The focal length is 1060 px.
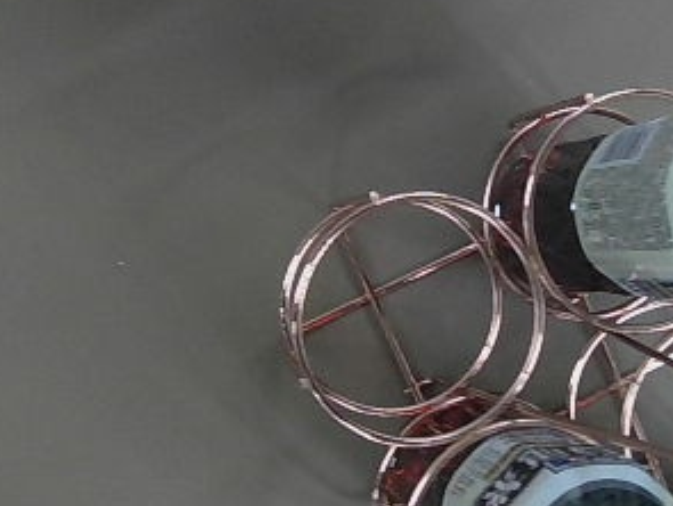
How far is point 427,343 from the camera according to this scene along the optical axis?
1.587 ft

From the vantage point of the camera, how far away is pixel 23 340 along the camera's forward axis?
1.530 feet

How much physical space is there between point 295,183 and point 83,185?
0.089 meters

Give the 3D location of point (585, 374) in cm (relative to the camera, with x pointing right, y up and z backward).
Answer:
(11.7, -5.8, -49.3)

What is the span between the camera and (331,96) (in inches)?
18.73

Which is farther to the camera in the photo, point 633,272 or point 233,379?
point 233,379

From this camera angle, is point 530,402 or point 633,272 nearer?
point 633,272

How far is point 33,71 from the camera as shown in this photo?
46.3 cm

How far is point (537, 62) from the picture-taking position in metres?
0.484

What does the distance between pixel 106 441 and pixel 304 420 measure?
85 millimetres

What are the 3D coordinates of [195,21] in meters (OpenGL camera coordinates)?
(-0.060, 0.100, -0.469)

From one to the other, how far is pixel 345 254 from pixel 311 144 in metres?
0.051

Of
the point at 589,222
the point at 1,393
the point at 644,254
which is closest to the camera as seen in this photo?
the point at 644,254

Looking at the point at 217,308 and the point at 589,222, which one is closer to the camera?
the point at 589,222

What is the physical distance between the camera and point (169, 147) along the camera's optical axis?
470 mm

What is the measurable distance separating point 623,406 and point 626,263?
0.143 meters

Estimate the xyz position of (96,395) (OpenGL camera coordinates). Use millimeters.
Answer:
(-102, -61, -470)

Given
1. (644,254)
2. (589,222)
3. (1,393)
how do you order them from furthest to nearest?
(1,393) → (589,222) → (644,254)

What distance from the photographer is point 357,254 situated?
47.9 cm

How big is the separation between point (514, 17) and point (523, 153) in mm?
63

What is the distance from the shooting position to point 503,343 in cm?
48.8

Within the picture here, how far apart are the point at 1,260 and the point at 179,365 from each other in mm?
85

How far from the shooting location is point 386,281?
481 millimetres
